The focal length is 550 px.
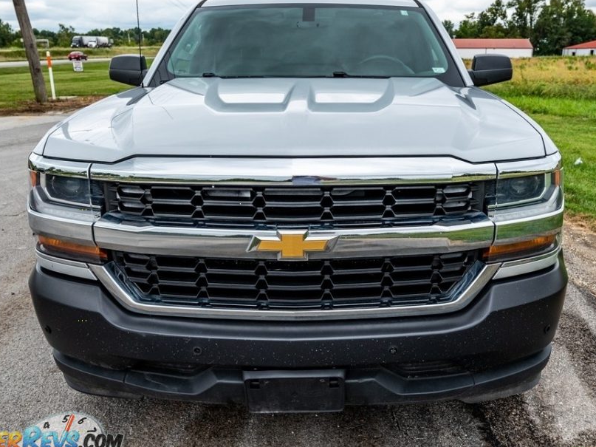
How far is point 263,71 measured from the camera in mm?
3233

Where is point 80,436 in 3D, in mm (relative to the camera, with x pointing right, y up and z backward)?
(-972, -948, -2457)

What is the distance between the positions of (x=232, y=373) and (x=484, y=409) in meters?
1.32

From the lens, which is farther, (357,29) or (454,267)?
(357,29)

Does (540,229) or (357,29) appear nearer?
(540,229)

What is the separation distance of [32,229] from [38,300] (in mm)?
275

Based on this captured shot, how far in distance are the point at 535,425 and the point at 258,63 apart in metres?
2.40

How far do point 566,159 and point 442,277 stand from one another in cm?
658

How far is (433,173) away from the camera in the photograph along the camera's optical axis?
6.16 feet

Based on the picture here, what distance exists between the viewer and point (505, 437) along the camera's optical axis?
2.43 m

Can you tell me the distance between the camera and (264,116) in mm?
2127

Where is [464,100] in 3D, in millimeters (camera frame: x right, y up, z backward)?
(761, 562, -2547)

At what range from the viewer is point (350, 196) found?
1.91 metres

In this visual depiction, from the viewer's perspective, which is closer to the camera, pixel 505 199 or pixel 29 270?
pixel 505 199

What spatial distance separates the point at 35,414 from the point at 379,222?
187cm

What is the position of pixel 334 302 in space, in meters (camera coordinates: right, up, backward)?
(0.13, -0.28, -2.00)

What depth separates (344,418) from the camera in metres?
2.55

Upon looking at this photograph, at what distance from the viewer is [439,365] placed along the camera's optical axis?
6.70 ft

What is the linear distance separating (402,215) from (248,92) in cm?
104

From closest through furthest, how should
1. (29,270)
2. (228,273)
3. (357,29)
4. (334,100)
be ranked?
(228,273), (334,100), (357,29), (29,270)

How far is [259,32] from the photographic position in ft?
11.5

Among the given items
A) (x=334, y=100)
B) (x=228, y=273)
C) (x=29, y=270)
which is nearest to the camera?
(x=228, y=273)

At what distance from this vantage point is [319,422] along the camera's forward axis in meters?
2.52
